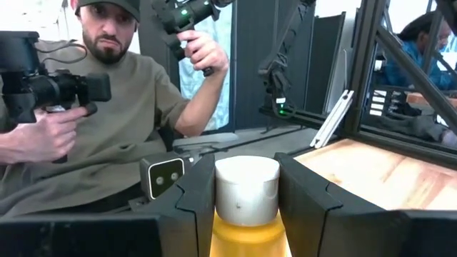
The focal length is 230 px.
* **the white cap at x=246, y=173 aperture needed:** 2 centimetres
